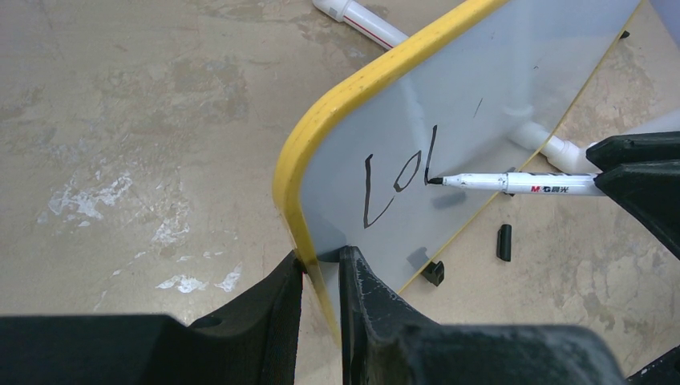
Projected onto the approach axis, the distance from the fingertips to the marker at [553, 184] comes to 0.023 m.
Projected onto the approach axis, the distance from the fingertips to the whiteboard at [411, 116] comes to 0.013 m.
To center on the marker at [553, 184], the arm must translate right.
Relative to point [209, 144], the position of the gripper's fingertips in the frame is lower.
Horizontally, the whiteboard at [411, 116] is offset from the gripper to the right.
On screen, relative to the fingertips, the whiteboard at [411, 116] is higher.
